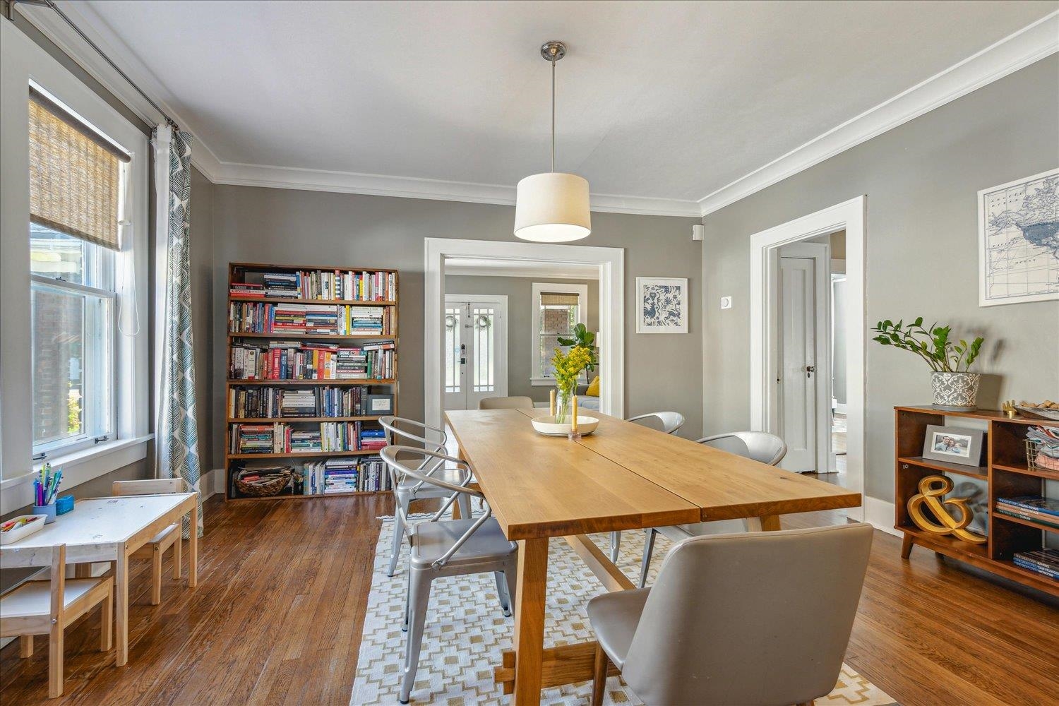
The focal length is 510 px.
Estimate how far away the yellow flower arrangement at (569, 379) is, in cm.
217.2
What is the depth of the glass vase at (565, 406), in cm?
232.4
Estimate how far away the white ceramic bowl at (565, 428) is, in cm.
229.1
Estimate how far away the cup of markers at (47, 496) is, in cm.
196.3
